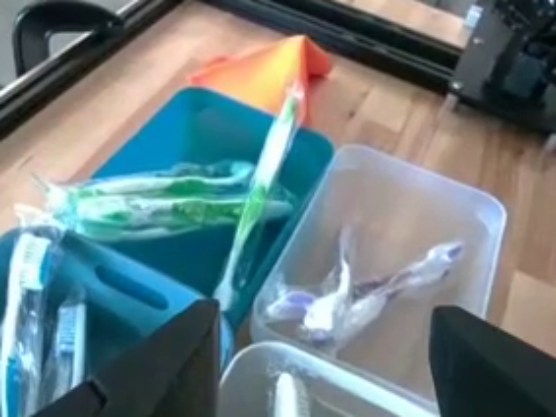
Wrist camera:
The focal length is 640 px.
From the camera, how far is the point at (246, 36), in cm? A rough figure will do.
About 68 cm from the camera.
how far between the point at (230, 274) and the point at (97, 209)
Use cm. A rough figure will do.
9 cm
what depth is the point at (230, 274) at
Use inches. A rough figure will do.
Its depth is about 16 in.
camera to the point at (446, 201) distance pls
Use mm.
The camera is 470 mm from the point at (446, 201).
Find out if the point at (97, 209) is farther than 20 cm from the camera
yes
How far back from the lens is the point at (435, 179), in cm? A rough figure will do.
About 46 cm.
